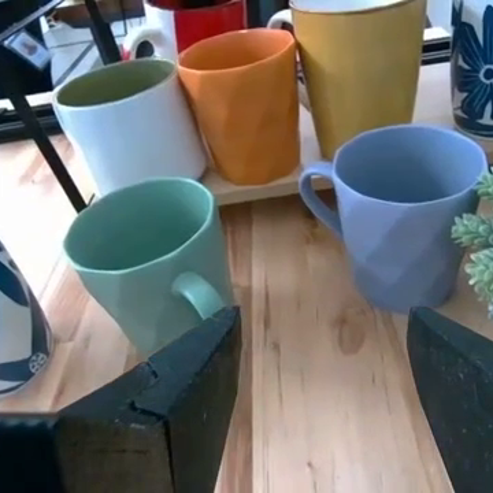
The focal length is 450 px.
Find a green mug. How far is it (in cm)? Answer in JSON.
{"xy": [145, 245], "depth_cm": 30.1}
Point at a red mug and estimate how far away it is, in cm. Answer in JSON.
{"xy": [160, 32], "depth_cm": 37.9}
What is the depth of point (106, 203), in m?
0.28
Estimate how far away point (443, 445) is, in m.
0.09
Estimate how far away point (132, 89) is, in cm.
37.3
